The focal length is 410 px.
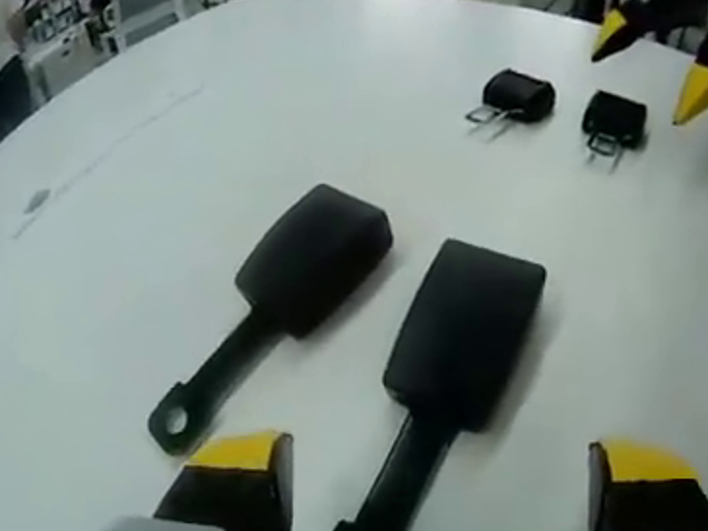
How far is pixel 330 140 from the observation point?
0.990 ft

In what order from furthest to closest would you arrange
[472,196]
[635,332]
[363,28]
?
[363,28], [472,196], [635,332]

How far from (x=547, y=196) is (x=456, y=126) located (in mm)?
98

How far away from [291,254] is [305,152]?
12.6 centimetres

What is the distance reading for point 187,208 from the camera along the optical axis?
0.273 meters

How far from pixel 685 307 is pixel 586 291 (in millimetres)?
59

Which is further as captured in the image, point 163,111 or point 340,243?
point 163,111

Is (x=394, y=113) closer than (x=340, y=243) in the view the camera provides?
No

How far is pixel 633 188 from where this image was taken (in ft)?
0.739

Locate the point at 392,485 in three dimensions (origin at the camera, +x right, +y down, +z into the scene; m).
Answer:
(0.011, 0.083, 0.139)

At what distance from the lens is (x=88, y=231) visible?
0.274m

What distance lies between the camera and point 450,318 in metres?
0.161

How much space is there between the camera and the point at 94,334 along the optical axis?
210mm

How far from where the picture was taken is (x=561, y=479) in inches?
5.13

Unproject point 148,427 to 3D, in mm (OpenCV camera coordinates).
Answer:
(-99, 75, 166)

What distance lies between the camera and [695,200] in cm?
21.0

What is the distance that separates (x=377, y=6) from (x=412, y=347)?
0.604 meters

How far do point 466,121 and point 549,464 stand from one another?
0.829 feet

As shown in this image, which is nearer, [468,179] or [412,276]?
[412,276]

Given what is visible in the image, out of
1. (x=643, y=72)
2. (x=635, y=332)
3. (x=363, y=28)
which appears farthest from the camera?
(x=363, y=28)

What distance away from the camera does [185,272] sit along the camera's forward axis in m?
0.234

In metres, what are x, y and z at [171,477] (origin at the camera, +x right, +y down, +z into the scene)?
(-0.086, 0.094, 0.155)

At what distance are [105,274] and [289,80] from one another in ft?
0.874
